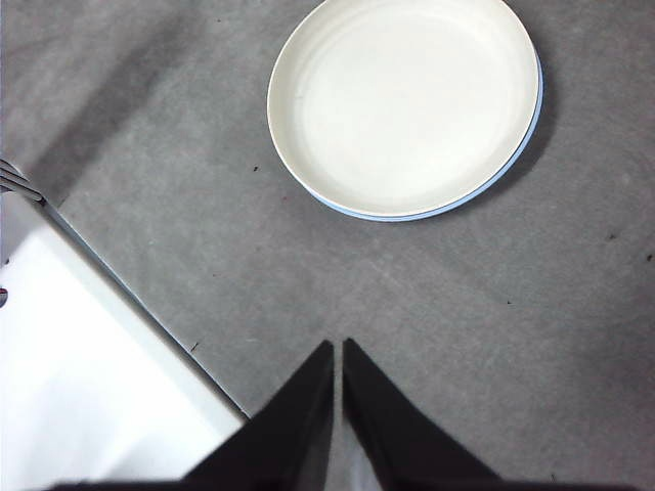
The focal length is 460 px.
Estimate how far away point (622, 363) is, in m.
0.28
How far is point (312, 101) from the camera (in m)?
0.39
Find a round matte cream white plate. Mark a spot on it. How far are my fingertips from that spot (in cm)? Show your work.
Where the fingertips would meet: pixel (339, 354), depth ≈ 12.3 cm
Round matte cream white plate: pixel (405, 101), depth ≈ 37.2 cm
Ahead = object depth − fingertip depth = 37.2 − 12.3 = 24.9 cm
Right of the fingertips ≈ 5.5 cm
Down from the fingertips ≈ -14.4 cm
Straight-line distance = √(ahead² + right² + down²) = √(24.9² + 5.5² + (-14.4)²) = 29.3 cm
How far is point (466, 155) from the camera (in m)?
0.34
